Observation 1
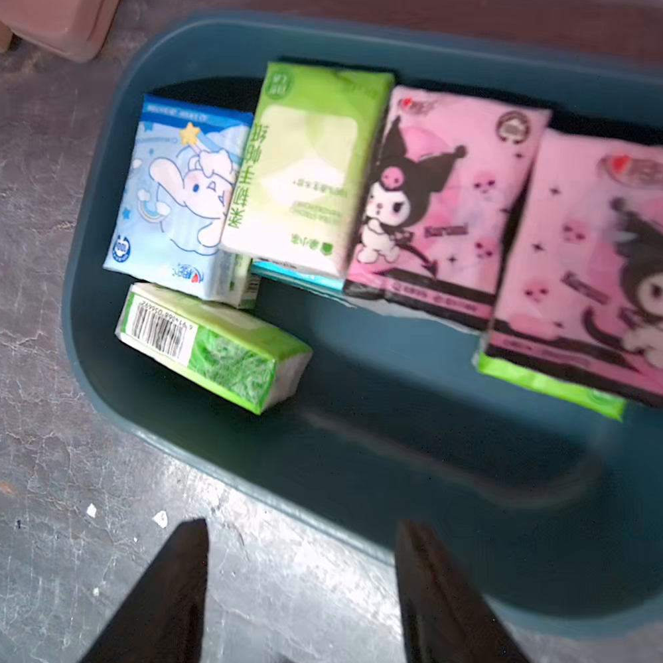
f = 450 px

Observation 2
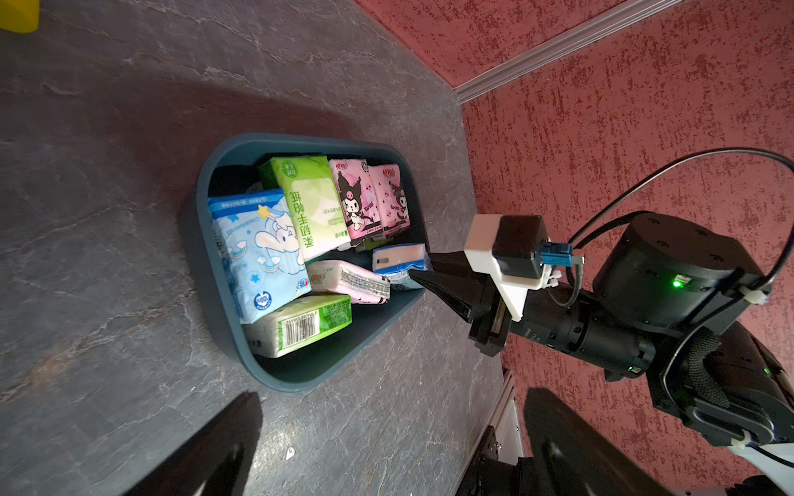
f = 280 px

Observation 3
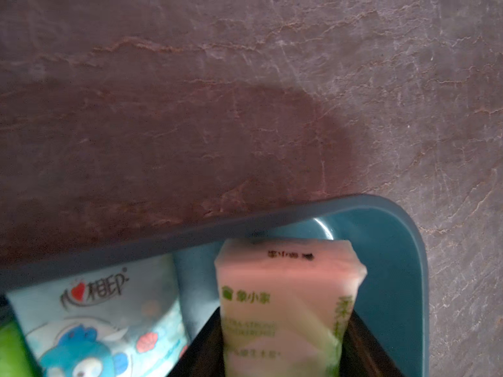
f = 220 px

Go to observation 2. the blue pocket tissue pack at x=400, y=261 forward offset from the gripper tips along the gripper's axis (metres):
0.174
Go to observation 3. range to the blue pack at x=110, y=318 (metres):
0.089
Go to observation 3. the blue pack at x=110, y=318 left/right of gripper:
left
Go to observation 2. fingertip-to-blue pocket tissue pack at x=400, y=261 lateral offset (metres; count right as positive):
0.006
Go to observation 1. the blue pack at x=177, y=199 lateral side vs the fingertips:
left
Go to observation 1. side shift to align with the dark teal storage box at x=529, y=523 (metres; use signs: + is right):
0.094
